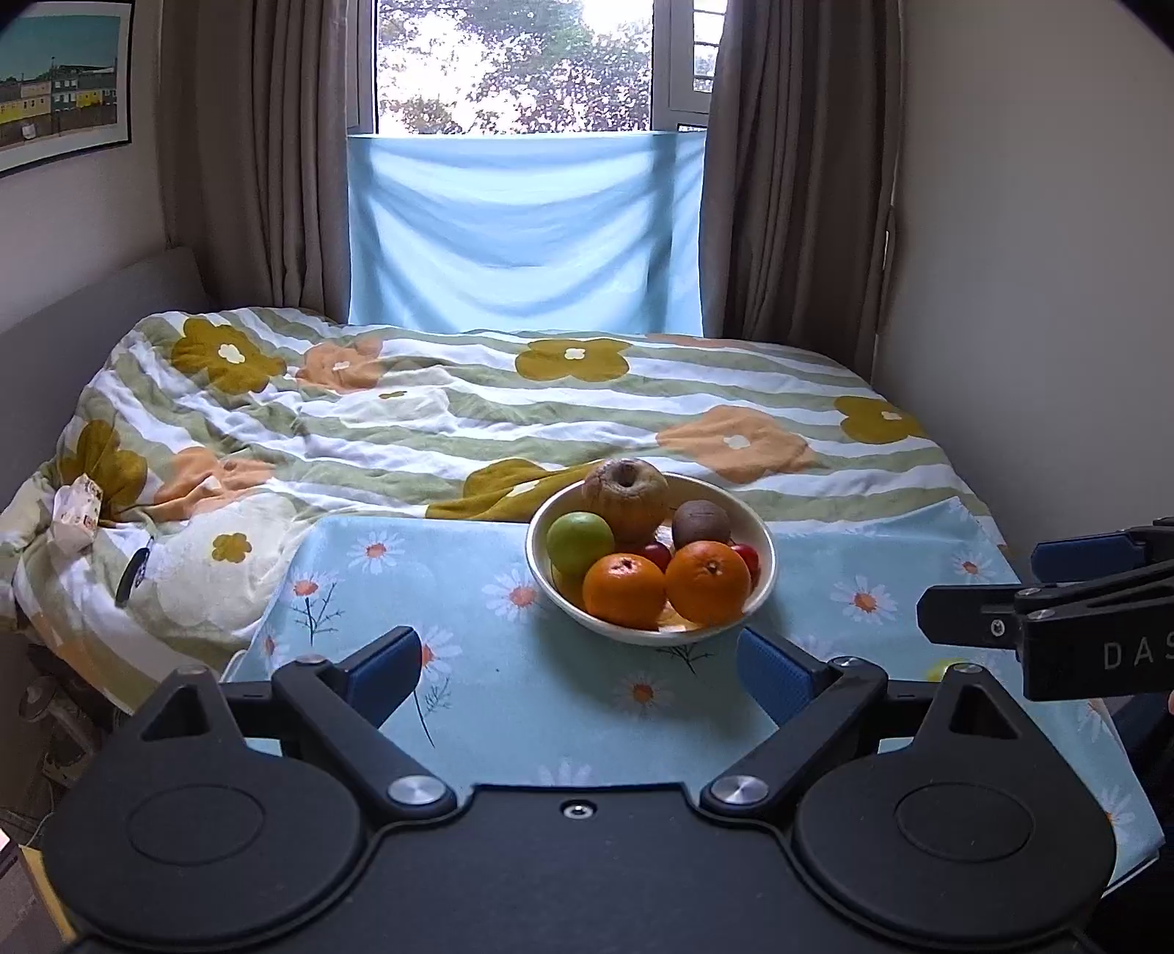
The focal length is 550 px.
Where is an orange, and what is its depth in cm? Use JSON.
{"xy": [706, 577], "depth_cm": 34.3}
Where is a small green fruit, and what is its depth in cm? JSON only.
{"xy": [580, 538], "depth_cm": 40.8}
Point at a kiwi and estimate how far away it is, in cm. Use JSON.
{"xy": [698, 518], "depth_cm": 44.0}
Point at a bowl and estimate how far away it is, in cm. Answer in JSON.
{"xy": [748, 528], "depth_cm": 45.4}
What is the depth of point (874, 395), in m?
1.186
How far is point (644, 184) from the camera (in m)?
1.419
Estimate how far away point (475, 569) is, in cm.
44.9
